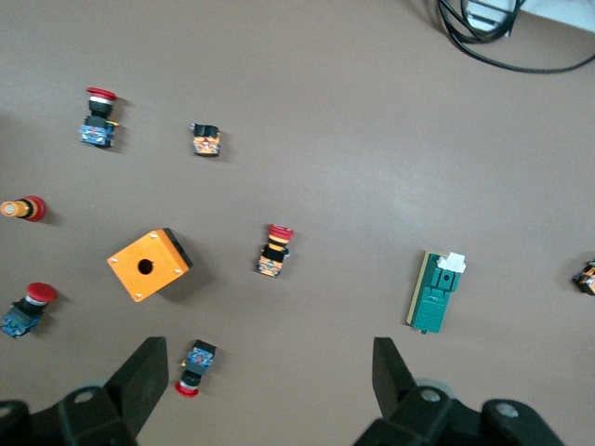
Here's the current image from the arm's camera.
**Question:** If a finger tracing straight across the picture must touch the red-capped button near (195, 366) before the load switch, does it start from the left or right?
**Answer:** Left

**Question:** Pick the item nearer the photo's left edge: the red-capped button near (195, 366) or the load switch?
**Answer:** The red-capped button

